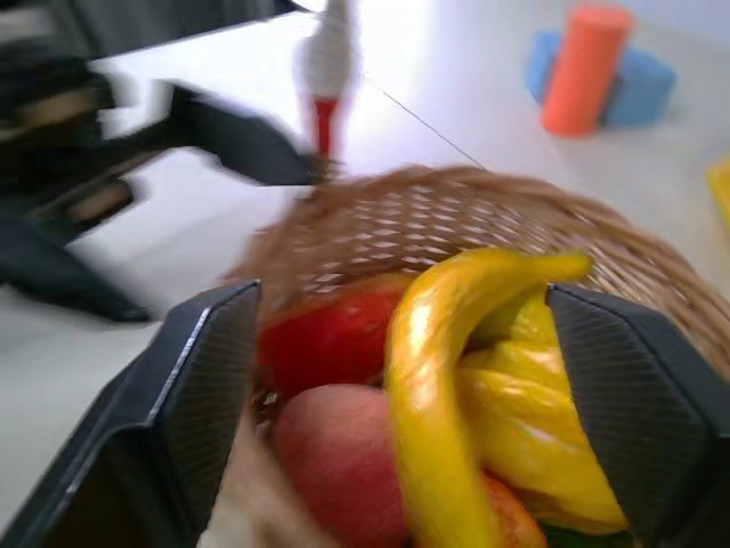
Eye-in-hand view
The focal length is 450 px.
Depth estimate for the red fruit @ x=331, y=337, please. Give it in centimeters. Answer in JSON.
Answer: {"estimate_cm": 19.7}
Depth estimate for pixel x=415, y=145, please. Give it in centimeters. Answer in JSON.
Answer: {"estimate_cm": 40.1}
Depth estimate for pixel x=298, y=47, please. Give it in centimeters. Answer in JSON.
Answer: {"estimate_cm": 15.0}
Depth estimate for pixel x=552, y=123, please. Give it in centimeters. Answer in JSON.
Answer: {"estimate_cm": 40.6}
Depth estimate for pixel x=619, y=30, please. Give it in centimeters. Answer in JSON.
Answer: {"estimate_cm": 34.7}
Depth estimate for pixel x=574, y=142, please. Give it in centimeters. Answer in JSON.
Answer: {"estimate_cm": 40.1}
